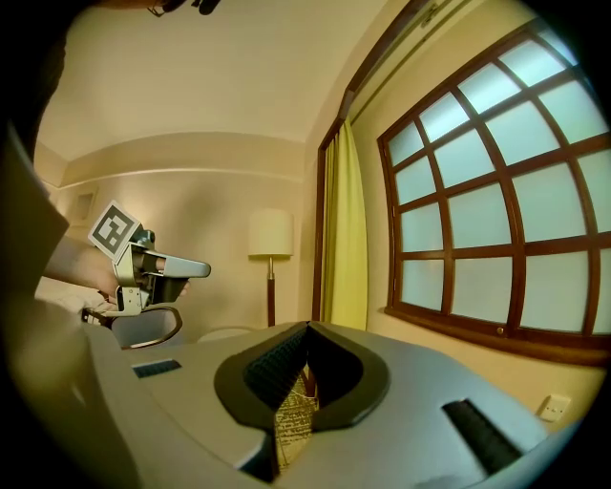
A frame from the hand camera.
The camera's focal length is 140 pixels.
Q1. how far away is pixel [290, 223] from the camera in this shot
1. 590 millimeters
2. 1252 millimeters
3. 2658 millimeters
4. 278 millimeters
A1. 2. 1252 millimeters

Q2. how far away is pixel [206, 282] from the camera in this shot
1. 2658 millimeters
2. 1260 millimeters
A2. 2. 1260 millimeters

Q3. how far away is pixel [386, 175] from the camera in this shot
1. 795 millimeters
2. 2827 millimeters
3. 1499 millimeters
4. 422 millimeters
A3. 1. 795 millimeters

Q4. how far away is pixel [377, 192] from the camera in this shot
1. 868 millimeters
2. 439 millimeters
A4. 1. 868 millimeters

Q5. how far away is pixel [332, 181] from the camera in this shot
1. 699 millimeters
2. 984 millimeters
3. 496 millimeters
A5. 2. 984 millimeters

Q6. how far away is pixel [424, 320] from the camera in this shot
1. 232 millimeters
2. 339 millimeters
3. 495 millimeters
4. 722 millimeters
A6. 3. 495 millimeters

